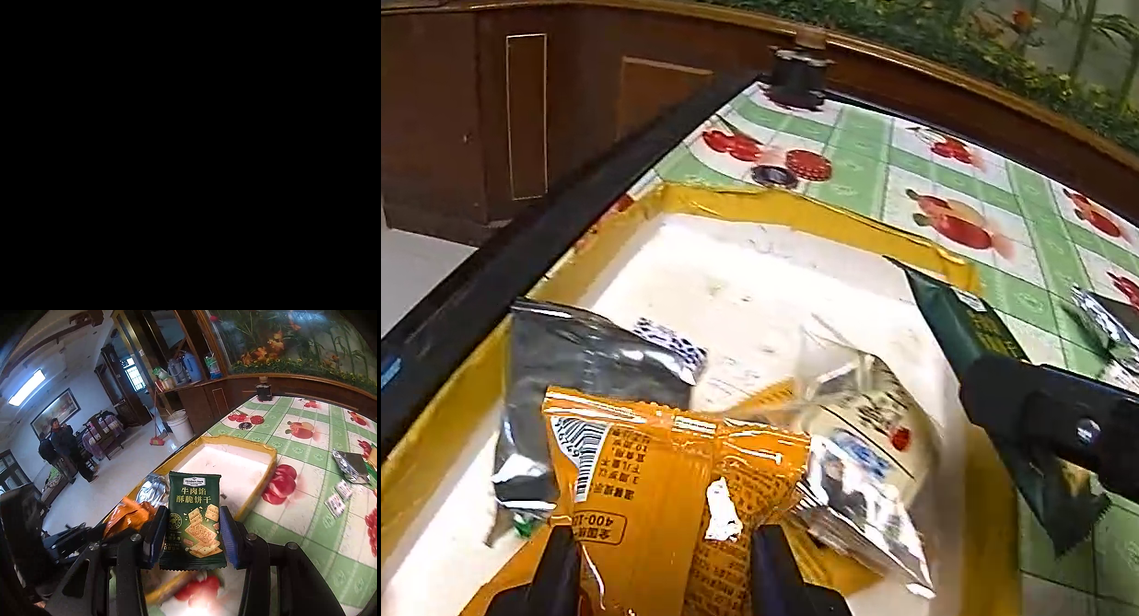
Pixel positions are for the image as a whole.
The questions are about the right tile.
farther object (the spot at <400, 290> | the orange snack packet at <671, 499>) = spot at <400, 290>
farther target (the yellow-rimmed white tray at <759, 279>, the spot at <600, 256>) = yellow-rimmed white tray at <759, 279>
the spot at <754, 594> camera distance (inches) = 4
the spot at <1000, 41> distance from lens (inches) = 45
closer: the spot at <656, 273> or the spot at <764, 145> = spot at <656, 273>
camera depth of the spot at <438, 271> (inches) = 55
